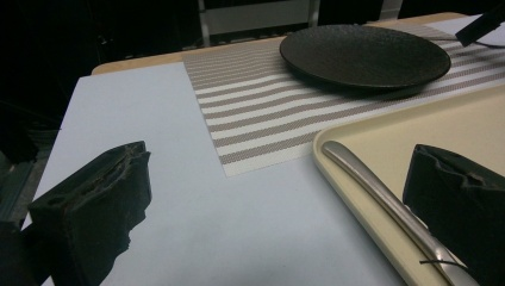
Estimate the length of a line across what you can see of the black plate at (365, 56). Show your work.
Actual span ≈ 20.0 cm
Edges: (280, 48), (450, 65)
Span in the image = √((450 − 280)² + (65 − 48)²) = 171 px
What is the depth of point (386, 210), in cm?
17.0
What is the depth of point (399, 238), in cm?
15.6
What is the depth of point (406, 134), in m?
0.23
